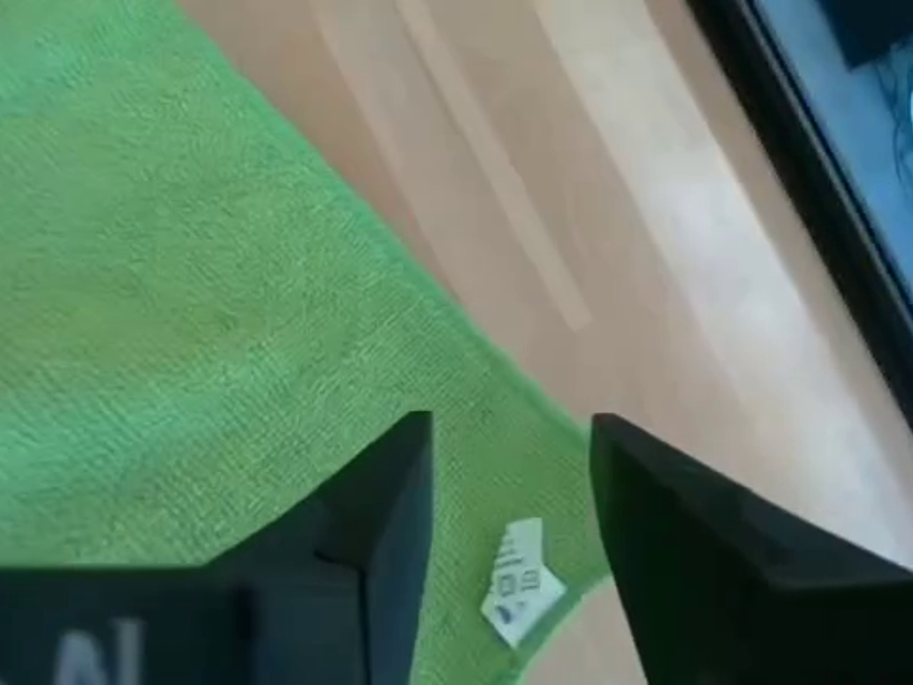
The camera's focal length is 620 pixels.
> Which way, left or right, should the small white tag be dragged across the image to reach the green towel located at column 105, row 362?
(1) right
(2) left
2
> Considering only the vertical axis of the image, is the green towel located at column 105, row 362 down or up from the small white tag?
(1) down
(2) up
2
